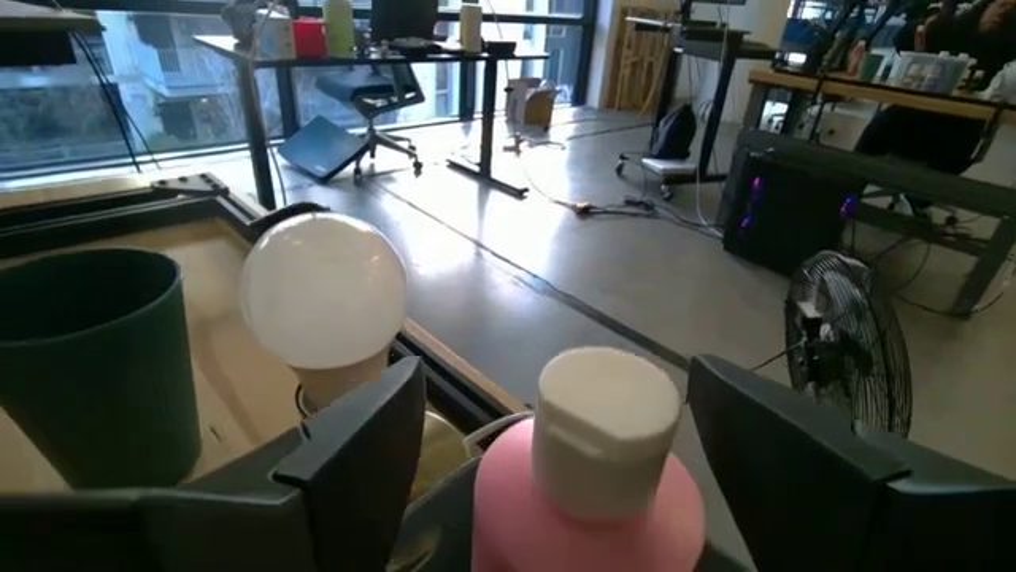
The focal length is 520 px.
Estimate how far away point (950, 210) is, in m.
2.372
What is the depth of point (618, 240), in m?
2.621
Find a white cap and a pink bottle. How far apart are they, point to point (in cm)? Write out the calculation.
White cap: at (608, 405), depth ≈ 9.3 cm
Pink bottle: at (588, 507), depth ≈ 9.3 cm
Offset across the image ≈ 1.9 cm
Depth offset = 9.3 - 9.3 = 0.0 cm
Straight-line distance = sqrt(offset across the image^2 + depth offset^2) = sqrt(1.9^2 + 0.0^2) = 1.9 cm
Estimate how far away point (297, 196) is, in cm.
282.0
